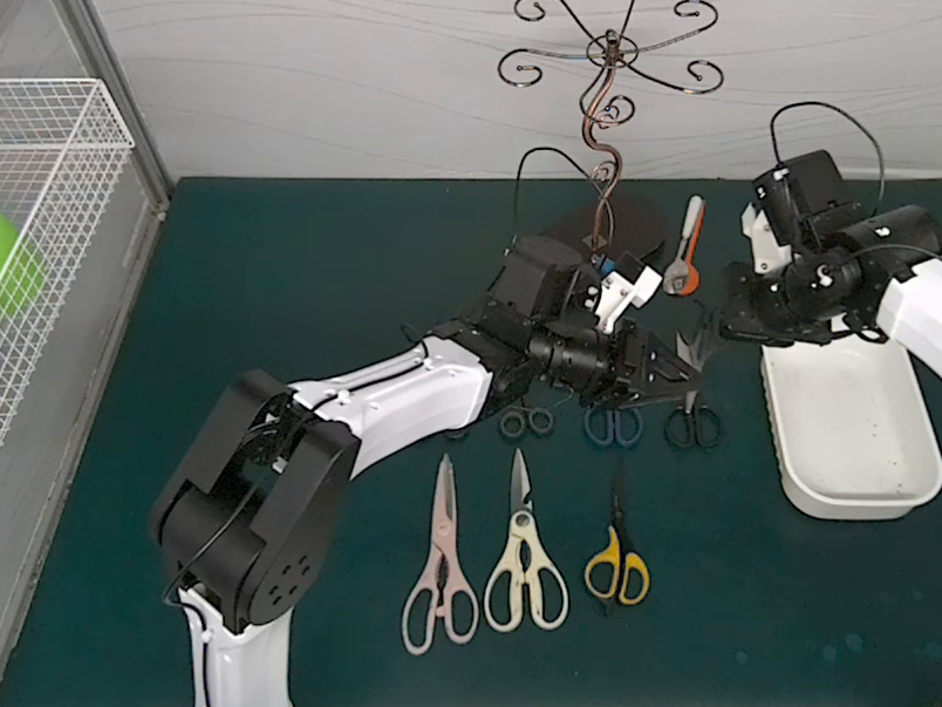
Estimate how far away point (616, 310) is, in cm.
81.2
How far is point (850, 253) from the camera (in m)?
0.597
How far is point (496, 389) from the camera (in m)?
0.697
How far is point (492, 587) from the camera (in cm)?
87.2
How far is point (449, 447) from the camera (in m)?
0.991
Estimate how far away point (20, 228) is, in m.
0.653
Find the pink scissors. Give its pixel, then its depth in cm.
(449, 596), 86.4 cm
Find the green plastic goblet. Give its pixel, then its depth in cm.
(2, 269), 62.7 cm
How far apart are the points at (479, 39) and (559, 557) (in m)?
0.632
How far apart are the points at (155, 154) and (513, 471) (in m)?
0.691
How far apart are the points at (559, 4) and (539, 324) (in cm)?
41.1
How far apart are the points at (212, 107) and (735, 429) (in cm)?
80.0
